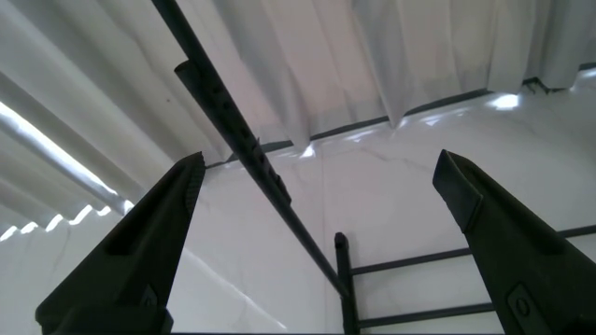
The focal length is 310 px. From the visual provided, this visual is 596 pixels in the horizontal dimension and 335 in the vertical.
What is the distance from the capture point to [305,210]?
1.099 m

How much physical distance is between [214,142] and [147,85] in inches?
14.15

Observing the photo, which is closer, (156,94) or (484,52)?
(484,52)

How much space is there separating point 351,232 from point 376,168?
0.271 m

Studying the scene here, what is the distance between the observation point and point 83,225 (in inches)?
59.48

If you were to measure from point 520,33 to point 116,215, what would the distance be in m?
1.796

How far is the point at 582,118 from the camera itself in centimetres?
93.9

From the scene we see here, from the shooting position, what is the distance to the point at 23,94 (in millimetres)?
1035

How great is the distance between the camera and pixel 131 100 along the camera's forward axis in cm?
114.1

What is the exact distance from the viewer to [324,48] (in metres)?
1.086

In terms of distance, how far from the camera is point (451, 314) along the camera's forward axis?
2.353 feet

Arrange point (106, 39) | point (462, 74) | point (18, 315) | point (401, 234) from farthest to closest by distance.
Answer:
1. point (18, 315)
2. point (462, 74)
3. point (106, 39)
4. point (401, 234)

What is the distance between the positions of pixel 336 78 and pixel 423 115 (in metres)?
0.368

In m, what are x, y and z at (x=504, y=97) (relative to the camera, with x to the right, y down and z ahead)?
(0.754, -0.255, 1.101)

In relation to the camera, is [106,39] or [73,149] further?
[73,149]

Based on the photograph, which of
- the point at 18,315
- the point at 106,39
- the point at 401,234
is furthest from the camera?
the point at 18,315

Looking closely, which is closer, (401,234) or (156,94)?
(401,234)

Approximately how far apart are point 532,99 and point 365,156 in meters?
0.603

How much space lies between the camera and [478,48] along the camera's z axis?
1066mm

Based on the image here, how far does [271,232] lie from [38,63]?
37.10 inches

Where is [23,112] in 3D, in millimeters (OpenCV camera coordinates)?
(-981, -198, 1070)

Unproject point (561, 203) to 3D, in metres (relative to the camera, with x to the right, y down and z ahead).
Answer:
(0.694, 0.096, 0.794)

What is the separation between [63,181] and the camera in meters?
1.393
